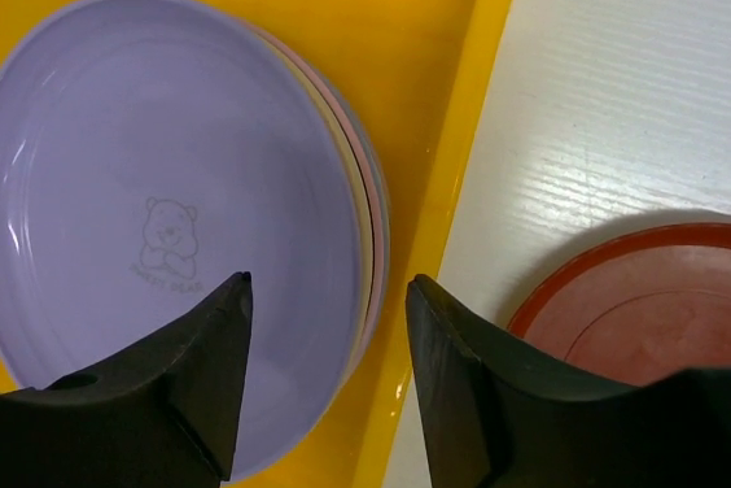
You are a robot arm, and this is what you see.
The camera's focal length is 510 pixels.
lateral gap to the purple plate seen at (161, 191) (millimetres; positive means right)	-76
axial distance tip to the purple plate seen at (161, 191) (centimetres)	7.6
